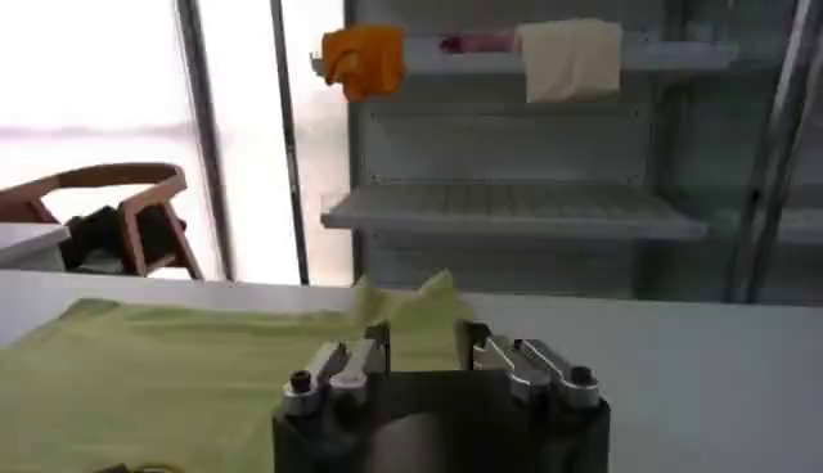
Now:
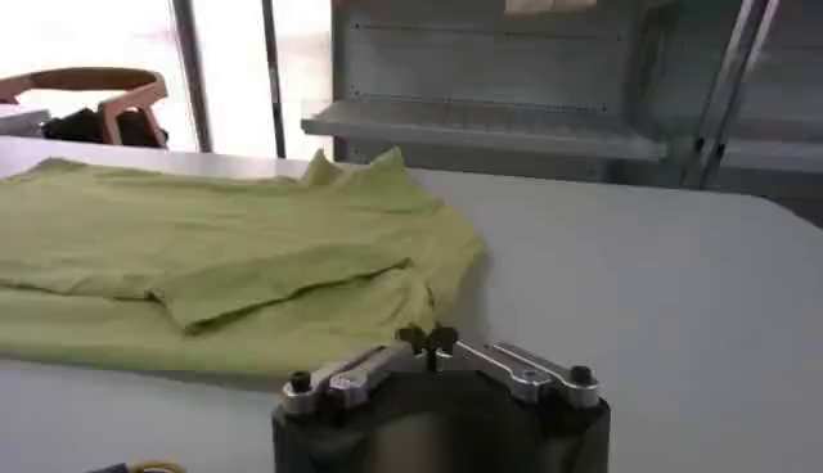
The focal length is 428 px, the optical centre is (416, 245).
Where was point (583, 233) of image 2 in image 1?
[682, 392]
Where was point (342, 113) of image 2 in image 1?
[362, 203]
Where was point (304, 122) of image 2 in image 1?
[323, 217]
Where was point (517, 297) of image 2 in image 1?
out of view
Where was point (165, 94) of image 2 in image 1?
[184, 186]
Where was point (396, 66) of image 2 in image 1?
[413, 150]
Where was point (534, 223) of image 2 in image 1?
[617, 377]
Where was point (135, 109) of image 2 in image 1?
[155, 204]
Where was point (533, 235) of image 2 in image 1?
[622, 400]
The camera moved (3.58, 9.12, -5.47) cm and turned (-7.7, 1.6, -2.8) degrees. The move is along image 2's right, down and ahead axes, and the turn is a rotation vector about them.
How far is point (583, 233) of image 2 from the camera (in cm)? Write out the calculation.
Match in image 1: (682, 392)
Lens distortion: small
Without the rotation = (682, 392) rotated by (7.7, -1.6, 2.8) degrees = (651, 340)
Shift in y = 340 − 233 = 107 px
Pixels from centre = 340 − 245 = 95 px
Depth = (focal length × move down − pixels from centre × move ahead) / shift = (428 × 9.12 − 95 × (-5.47)) / 107 = (3903.36 − (-519.65)) / 107 = 4423.01 / 107 = 41.3 cm
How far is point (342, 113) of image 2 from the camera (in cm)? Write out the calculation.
Match in image 1: (362, 203)
Lens distortion: small
Without the rotation = (362, 203) rotated by (7.7, -1.6, 2.8) degrees = (352, 141)
Shift in y = 141 − 113 = 28 px
Pixels from centre = 141 − 245 = -104 px
Depth = (focal length × move down − pixels from centre × move ahead) / shift = (428 × 9.12 − (-104) × (-5.47)) / 28 = (3903.36 − 568.88) / 28 = 3334.48 / 28 = 119.1 cm
